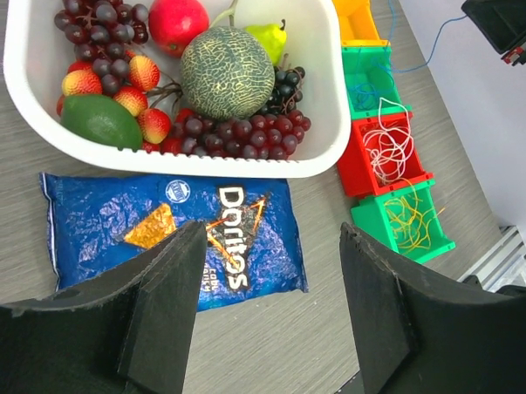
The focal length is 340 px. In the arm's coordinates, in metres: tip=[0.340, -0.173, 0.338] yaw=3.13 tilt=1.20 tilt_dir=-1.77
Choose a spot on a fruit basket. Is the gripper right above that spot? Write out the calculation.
Fruit basket: pixel (37, 53)
Where the gripper would land: (160, 264)
Error right in the picture: about -0.143 m
Error up in the picture: about 0.180 m
Picture right, in the arm's axes = (cos(yaw), sin(yaw)) = (cos(3.13), sin(3.13)) = (-1.000, 0.012)
Picture up, in the arm's axes = (-sin(yaw), cos(yaw)) = (-0.012, -1.000)
Move = error right * picture right + error up * picture up = -0.143 * (-1.000, 0.012) + 0.180 * (-0.012, -1.000) = (0.141, -0.182) m
New position = tip + move = (0.340, -0.173) + (0.141, -0.182) = (0.481, -0.355) m
Distance to move = sqrt(0.141^2 + (-0.182)^2) = 0.230 m
Lined up (within 0.02 m)? 0.230 >= 0.02, so no
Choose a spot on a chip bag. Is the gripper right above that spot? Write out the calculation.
Chip bag: pixel (105, 220)
Where the gripper would land: (160, 264)
Error right in the picture: about -0.069 m
Error up in the picture: about 0.044 m
Picture right, in the arm's axes = (cos(yaw), sin(yaw)) = (cos(3.13), sin(3.13)) = (-1.000, 0.012)
Picture up, in the arm's axes = (-sin(yaw), cos(yaw)) = (-0.012, -1.000)
Move = error right * picture right + error up * picture up = -0.069 * (-1.000, 0.012) + 0.044 * (-0.012, -1.000) = (0.068, -0.045) m
New position = tip + move = (0.340, -0.173) + (0.068, -0.045) = (0.408, -0.218) m
Distance to move = sqrt(0.068^2 + (-0.045)^2) = 0.082 m
Lined up (within 0.02 m)? 0.082 >= 0.02, so no
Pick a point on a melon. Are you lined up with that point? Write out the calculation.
Melon: pixel (225, 64)
Where the gripper would land: (160, 264)
Error right in the picture: about 0.031 m
Error up in the picture: about 0.216 m
Picture right, in the arm's axes = (cos(yaw), sin(yaw)) = (cos(3.13), sin(3.13)) = (-1.000, 0.012)
Picture up, in the arm's axes = (-sin(yaw), cos(yaw)) = (-0.012, -1.000)
Move = error right * picture right + error up * picture up = 0.031 * (-1.000, 0.012) + 0.216 * (-0.012, -1.000) = (-0.034, -0.216) m
New position = tip + move = (0.340, -0.173) + (-0.034, -0.216) = (0.306, -0.389) m
Distance to move = sqrt((-0.034)^2 + (-0.216)^2) = 0.219 m
Lined up (within 0.02 m)? 0.219 >= 0.02, so no
